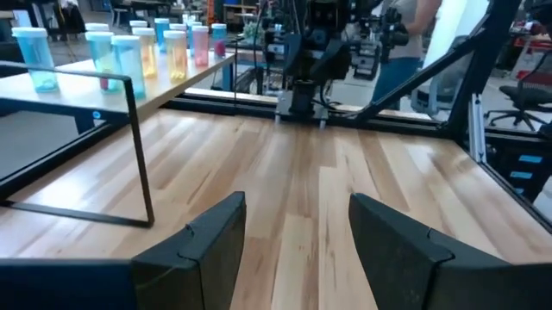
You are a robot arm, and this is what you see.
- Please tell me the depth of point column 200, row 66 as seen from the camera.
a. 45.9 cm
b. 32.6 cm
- a
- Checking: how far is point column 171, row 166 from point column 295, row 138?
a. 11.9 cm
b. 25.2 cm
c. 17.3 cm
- b
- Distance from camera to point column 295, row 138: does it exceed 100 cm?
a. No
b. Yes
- a
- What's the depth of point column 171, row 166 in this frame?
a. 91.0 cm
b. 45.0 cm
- b
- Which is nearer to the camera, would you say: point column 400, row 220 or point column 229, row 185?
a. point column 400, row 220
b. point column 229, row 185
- a
